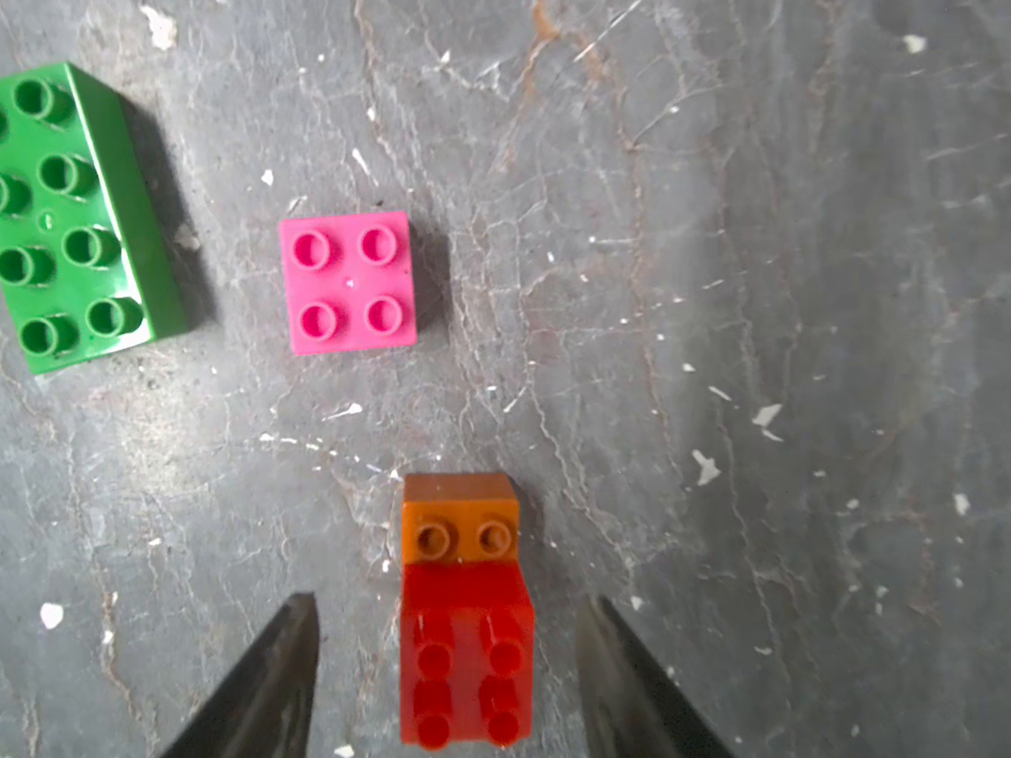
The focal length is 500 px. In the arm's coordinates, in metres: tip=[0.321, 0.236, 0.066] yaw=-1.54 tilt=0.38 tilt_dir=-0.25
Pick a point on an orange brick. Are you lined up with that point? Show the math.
Orange brick: pixel (458, 509)
Spot straight below the gripper: (442, 526)
Gap right in the image ≈ 0.004 m
Gap up in the image ≈ 0.004 m
Image right, in the arm's axes = (cos(yaw), sin(yaw)) = (cos(-1.54), sin(-1.54)) = (0.031, -1.000)
Image up, in the arm's axes = (-sin(yaw), cos(yaw)) = (1.000, 0.031)
Move = gap right · image right + gap up · image up = 0.004 · (0.031, -1.000) + 0.004 · (1.000, 0.031) = (0.004, -0.004) m
Target = tip + move = (0.321, 0.236) + (0.004, -0.004) = (0.325, 0.232) m
Distance to move = √(0.004² + (-0.004)²) = 0.006 m
Lined up (within 0.02 m)? 0.006 < 0.02, so yes
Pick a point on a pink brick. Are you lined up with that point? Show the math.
Pink brick: pixel (349, 253)
Spot straight below the gripper: (442, 526)
Gap right in the image ≈ -0.024 m
Gap up in the image ≈ 0.066 m
Image right, in the arm's axes = (cos(yaw), sin(yaw)) = (cos(-1.54), sin(-1.54)) = (0.031, -1.000)
Image up, in the arm's axes = (-sin(yaw), cos(yaw)) = (1.000, 0.031)
Move = gap right · image right + gap up · image up = -0.024 · (0.031, -1.000) + 0.066 · (1.000, 0.031) = (0.065, 0.026) m
Target = tip + move = (0.321, 0.236) + (0.065, 0.026) = (0.386, 0.262) m
Distance to move = √(0.065² + 0.026²) = 0.070 m
Lined up (within 0.02 m)? 0.070 ≥ 0.02, so no
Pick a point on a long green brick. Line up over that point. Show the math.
Long green brick: pixel (38, 135)
Spot straight below the gripper: (442, 526)
Gap right in the image ≈ -0.095 m
Gap up in the image ≈ 0.091 m
Image right, in the arm's axes = (cos(yaw), sin(yaw)) = (cos(-1.54), sin(-1.54)) = (0.031, -1.000)
Image up, in the arm's axes = (-sin(yaw), cos(yaw)) = (1.000, 0.031)
Move = gap right · image right + gap up · image up = -0.095 · (0.031, -1.000) + 0.091 · (1.000, 0.031) = (0.088, 0.098) m
Target = tip + move = (0.321, 0.236) + (0.088, 0.098) = (0.409, 0.334) m
Distance to move = √(0.088² + 0.098²) = 0.132 m
Lined up before the move (within 0.02 m)? 0.132 ≥ 0.02, so no
